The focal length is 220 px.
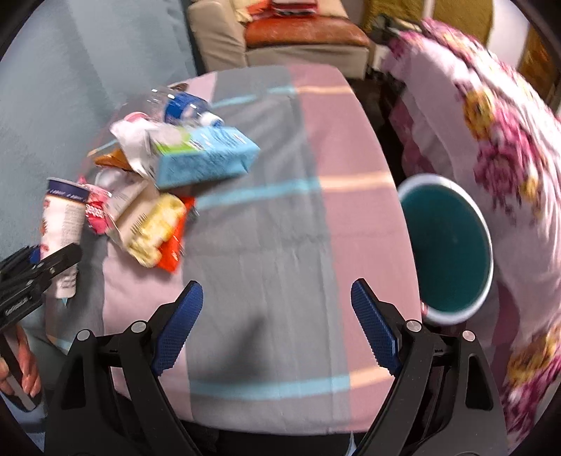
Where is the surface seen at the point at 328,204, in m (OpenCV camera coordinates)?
(0.055, -0.023, 0.226)

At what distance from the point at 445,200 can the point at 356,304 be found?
1.122 feet

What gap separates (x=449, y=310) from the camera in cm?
25.3

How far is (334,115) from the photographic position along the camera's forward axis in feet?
0.94

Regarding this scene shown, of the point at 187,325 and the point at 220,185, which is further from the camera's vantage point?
the point at 220,185

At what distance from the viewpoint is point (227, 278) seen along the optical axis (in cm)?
20.3

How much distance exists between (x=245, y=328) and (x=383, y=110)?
1.01 meters

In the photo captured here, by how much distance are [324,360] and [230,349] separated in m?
0.09

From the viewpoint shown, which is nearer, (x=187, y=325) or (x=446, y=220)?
(x=187, y=325)

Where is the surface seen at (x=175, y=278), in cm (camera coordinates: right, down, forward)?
(-10.8, 5.5, 20.7)

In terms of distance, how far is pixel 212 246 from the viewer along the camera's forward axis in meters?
0.22

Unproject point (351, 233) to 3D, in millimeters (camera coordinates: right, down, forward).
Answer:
(76, 7, 211)

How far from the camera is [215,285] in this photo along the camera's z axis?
20.1 centimetres

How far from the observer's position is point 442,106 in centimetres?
34.8

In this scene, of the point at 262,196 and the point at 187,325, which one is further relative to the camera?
the point at 262,196

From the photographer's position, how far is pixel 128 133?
15.2 centimetres

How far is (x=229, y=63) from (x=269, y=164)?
1.01 m

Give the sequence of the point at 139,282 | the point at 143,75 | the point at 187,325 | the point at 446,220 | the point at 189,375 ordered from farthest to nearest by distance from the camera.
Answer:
the point at 143,75 → the point at 446,220 → the point at 139,282 → the point at 189,375 → the point at 187,325

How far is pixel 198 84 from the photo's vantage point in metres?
0.37

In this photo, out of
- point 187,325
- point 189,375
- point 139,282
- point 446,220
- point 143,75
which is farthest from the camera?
point 143,75

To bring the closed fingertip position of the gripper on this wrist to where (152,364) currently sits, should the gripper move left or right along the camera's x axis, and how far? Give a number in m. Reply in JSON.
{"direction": "left", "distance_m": 0.044}

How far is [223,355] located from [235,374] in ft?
0.07

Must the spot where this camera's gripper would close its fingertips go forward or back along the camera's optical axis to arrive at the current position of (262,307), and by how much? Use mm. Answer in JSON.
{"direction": "forward", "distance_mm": 61}

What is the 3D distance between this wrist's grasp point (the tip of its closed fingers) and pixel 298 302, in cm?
7.1

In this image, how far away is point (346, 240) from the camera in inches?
8.22

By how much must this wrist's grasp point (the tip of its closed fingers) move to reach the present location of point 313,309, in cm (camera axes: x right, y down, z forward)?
(3.1, 4.0, 5.6)

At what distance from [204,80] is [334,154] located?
0.35 meters
